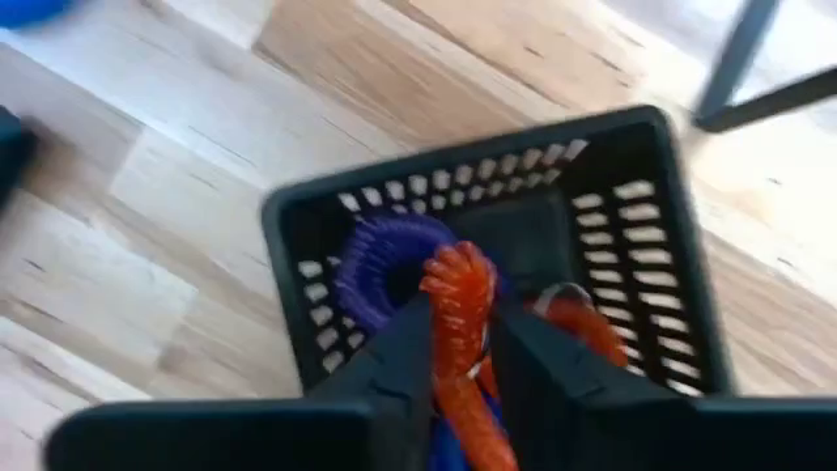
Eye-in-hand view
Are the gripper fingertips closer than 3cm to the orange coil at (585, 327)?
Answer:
Nope.
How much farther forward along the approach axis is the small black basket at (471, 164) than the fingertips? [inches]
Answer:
0.8in.
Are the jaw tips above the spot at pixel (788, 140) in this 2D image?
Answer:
Nope.
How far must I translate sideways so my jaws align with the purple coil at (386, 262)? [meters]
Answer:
0.025m to the left.
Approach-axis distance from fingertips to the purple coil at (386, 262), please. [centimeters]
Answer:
3.5cm.
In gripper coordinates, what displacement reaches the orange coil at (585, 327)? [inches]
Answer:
1.7in to the right, then 1.0in down, then 1.1in forward.
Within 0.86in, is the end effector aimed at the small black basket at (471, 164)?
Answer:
Nope.
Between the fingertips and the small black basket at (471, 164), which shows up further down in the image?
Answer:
The fingertips.
